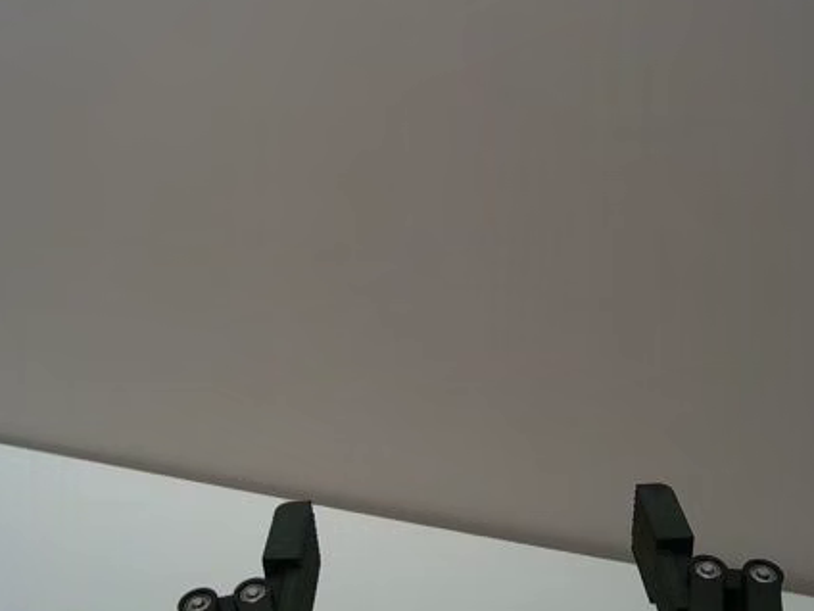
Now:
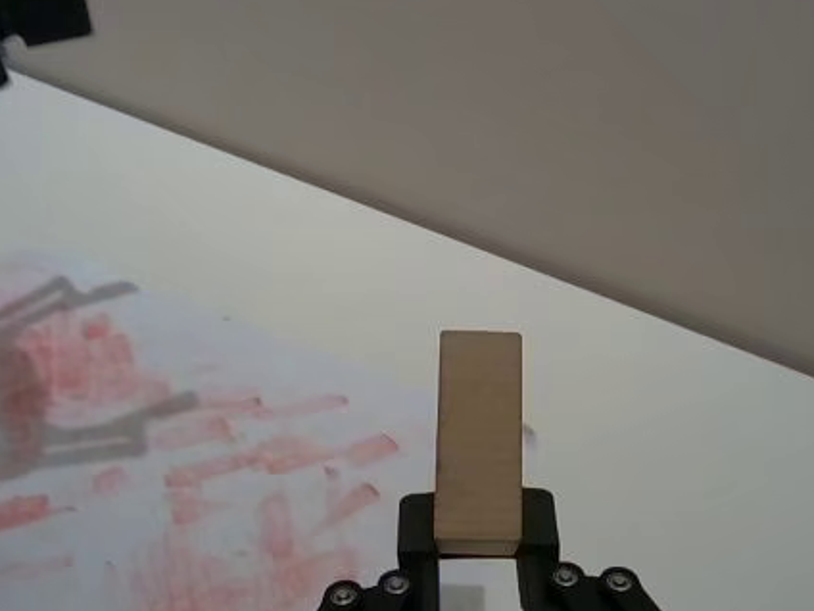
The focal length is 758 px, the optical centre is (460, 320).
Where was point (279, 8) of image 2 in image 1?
[127, 329]
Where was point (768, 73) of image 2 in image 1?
[540, 318]
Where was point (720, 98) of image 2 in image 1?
[509, 344]
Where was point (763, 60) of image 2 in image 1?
[532, 309]
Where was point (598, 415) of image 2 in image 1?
out of view
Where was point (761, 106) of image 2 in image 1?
[542, 344]
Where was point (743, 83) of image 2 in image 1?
[523, 329]
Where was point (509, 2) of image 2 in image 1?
[322, 296]
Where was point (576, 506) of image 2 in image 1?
out of view
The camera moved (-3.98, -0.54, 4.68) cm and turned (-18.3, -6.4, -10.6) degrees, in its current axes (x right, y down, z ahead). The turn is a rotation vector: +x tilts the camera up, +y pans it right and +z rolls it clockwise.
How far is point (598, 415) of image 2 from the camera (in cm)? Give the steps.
In image 1: out of view, so can't triangulate
Estimated depth ≈ 34.8 cm
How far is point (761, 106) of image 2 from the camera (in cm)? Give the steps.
In image 1: (542, 344)
Lens distortion: small
Without the rotation = (542, 344) rotated by (18.3, 6.4, 10.6) degrees = (651, 119)
Disparity in x = 651 - 761 = -110 px
Pixels from centre = 651 - 460 = 191 px
Depth = (focal length * move right - pixels from centre * move ahead) / disparity = (758 * (-3.98) - 191 * 4.68) / (-110) = (-3016.84 - 893.88) / (-110) = -3910.72 / (-110) = 35.6 cm
